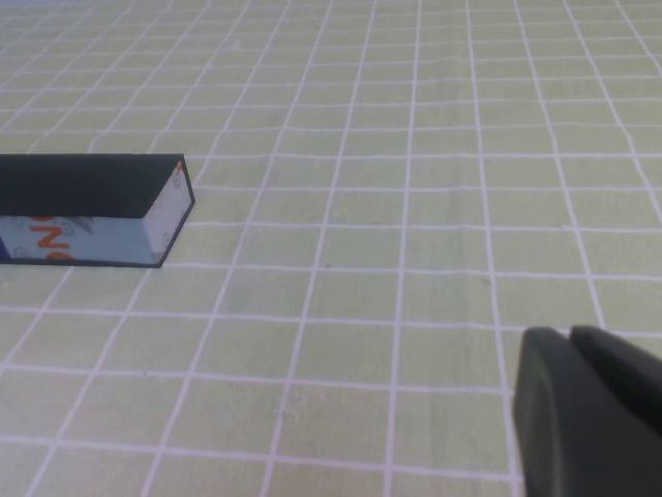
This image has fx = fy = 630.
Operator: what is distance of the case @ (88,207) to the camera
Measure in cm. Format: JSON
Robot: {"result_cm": 36.4}
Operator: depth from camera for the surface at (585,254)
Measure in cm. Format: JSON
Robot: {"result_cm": 36.9}
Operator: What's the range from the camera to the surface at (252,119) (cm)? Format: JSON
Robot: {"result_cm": 53.9}
